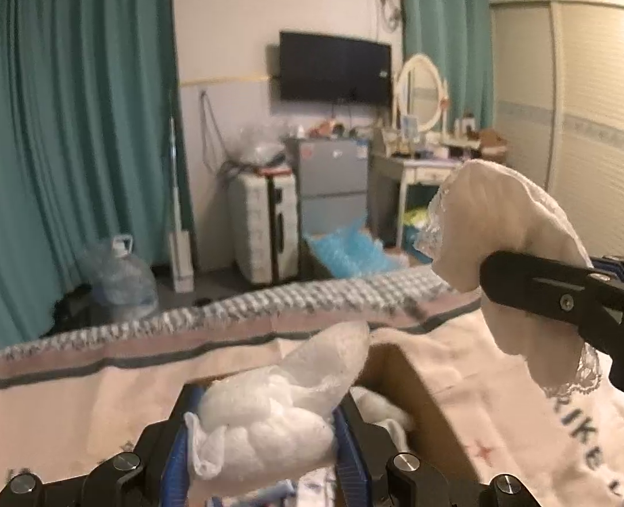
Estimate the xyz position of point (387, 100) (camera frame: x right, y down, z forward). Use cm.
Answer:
(50.8, -99.8, 213.0)

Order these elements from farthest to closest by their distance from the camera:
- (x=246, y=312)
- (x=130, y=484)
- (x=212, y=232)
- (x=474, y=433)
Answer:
(x=212, y=232)
(x=246, y=312)
(x=474, y=433)
(x=130, y=484)

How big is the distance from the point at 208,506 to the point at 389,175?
2030mm

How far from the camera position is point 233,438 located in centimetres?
8.6

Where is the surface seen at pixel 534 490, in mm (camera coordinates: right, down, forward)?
(274, 254, 282)

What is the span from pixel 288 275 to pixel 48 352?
4.972 ft

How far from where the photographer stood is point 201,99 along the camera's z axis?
1807 millimetres

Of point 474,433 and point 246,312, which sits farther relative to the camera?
point 246,312

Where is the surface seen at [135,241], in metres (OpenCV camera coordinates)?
(-1.063, -0.100, 1.971)

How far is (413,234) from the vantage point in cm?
207.6

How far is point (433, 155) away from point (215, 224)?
4.599ft

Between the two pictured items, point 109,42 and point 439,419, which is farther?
point 109,42

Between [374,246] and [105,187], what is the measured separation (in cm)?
152.2

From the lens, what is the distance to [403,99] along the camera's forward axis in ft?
7.00

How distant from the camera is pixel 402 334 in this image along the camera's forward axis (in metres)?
0.51

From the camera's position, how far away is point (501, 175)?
11.0cm

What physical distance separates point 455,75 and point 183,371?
259.9 cm

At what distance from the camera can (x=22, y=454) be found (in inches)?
10.57

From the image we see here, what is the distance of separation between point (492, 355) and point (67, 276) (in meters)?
2.20

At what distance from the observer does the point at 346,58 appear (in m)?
1.92

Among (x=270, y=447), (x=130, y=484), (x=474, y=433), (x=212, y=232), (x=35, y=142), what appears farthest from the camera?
(x=212, y=232)

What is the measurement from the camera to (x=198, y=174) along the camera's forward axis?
1.96m
